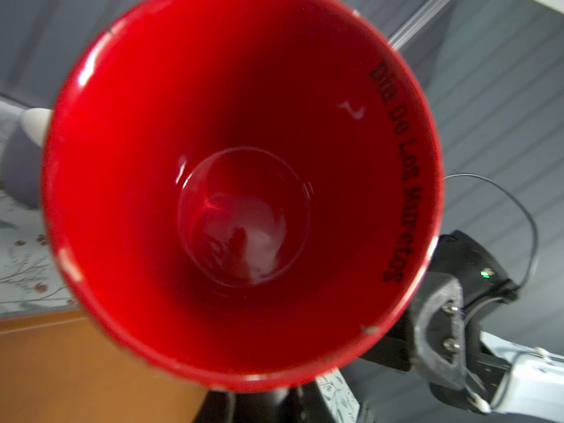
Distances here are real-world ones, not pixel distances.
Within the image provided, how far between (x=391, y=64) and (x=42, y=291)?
1.141 ft

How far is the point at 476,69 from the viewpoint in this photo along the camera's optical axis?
0.674 metres

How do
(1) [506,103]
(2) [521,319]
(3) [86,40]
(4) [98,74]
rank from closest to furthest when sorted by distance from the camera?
(4) [98,74]
(3) [86,40]
(2) [521,319]
(1) [506,103]

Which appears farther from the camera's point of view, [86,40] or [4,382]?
[86,40]

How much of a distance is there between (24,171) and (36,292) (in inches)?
5.05

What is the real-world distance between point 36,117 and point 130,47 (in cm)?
32.7

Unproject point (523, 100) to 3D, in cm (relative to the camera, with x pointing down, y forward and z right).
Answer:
(-24.9, 62.5, 57.9)

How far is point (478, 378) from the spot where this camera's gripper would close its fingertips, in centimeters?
27.9

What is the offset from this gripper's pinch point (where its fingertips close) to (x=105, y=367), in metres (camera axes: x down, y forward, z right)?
(0.102, 0.141, -0.177)

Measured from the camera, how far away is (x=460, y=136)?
2.195 feet

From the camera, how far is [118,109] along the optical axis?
0.060 m

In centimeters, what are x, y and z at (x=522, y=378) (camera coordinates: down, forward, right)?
(15.7, 25.9, 24.0)

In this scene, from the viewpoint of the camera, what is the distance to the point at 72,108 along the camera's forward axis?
5.1cm

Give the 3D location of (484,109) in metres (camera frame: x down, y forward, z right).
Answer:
(-0.244, 0.655, 0.514)

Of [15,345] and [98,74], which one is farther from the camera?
[15,345]

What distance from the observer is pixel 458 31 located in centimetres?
70.3

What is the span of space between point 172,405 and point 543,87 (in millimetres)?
950

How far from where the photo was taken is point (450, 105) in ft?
2.257

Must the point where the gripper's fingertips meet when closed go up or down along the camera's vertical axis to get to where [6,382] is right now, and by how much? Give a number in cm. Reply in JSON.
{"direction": "down", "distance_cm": 7.9}

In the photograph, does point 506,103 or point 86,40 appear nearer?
point 86,40

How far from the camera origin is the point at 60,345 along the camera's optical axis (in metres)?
0.214

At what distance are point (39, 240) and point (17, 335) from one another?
0.106 meters

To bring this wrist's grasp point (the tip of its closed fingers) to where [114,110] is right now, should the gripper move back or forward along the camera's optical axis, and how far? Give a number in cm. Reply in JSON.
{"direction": "back", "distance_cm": 3.4}

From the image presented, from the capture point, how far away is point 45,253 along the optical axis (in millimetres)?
253

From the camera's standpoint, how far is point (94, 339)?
9.43 inches

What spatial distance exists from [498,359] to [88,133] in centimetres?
38.5

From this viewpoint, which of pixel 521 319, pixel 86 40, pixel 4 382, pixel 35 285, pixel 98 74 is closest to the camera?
pixel 98 74
